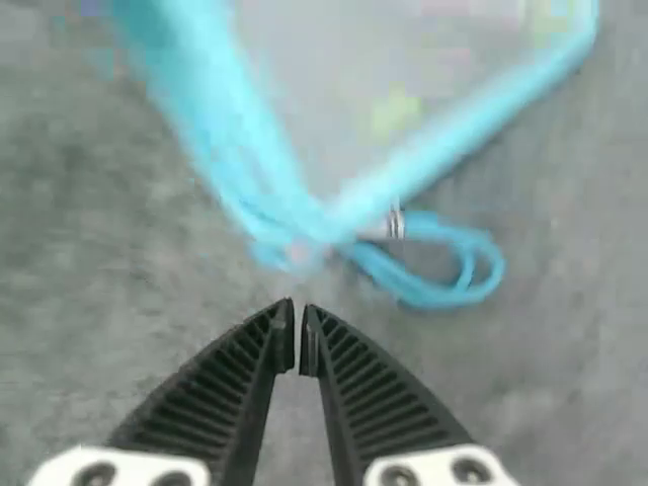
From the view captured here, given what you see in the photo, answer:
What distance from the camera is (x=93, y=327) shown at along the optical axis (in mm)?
205

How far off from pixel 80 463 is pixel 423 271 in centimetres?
18.1

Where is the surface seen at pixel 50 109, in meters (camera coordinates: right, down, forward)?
(-0.125, -0.059, 0.202)

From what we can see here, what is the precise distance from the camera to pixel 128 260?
20.7 cm

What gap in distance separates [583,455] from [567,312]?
76 millimetres

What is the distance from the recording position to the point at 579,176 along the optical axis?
0.245 m

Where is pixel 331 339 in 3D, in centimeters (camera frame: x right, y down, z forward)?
(0.0, 2.5, 12.0)

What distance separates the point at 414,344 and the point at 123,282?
141mm

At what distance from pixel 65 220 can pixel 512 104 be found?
223 mm

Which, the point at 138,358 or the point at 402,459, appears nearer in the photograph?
the point at 402,459

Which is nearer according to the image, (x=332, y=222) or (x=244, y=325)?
(x=244, y=325)

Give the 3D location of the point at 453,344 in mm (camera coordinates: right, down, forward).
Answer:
(61, 51, 232)

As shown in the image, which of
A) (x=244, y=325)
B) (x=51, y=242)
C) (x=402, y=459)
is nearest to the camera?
(x=402, y=459)

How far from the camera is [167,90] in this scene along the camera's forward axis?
0.686ft

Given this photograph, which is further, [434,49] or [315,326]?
[434,49]

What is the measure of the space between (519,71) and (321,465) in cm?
22.2

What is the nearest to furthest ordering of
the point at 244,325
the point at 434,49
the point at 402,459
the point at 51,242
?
1. the point at 402,459
2. the point at 244,325
3. the point at 51,242
4. the point at 434,49

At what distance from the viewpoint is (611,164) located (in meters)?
0.249

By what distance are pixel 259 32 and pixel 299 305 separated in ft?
0.428

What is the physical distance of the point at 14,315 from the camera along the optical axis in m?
0.200

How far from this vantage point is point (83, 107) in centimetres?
20.4

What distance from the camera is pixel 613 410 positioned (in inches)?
9.68

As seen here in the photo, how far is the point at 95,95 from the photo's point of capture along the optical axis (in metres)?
0.204
